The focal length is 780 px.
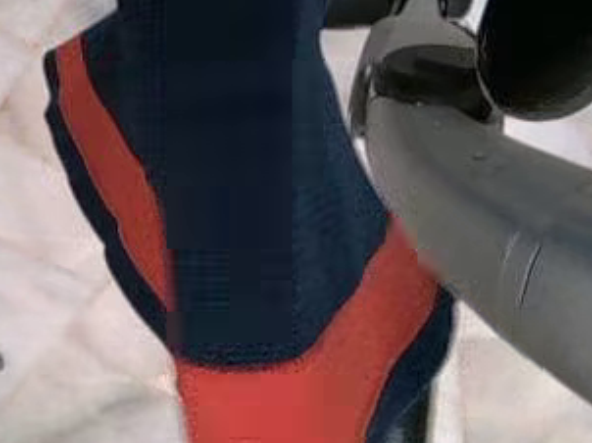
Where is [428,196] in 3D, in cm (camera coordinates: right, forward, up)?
(6.2, 39.4, 1.2)

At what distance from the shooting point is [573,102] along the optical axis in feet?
0.324

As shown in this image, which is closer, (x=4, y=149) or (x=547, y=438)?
(x=4, y=149)

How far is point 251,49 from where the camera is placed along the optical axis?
0.074 meters

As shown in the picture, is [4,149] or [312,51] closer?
[312,51]

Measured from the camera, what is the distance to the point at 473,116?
0.436m

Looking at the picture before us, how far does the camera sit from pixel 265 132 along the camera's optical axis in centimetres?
7.5

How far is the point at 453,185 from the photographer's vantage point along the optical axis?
0.379 meters

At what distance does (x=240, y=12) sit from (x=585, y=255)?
0.282 m

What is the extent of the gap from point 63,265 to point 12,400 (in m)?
0.267

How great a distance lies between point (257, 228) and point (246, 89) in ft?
0.044

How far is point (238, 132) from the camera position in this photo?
7.4cm

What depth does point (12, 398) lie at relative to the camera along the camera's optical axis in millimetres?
1125

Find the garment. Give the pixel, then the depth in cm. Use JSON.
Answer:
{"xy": [224, 177], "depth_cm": 7.4}

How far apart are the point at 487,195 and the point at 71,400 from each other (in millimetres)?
919

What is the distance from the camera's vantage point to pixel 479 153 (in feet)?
1.272

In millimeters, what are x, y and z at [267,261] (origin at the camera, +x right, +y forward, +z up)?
(-3, 79, -4)
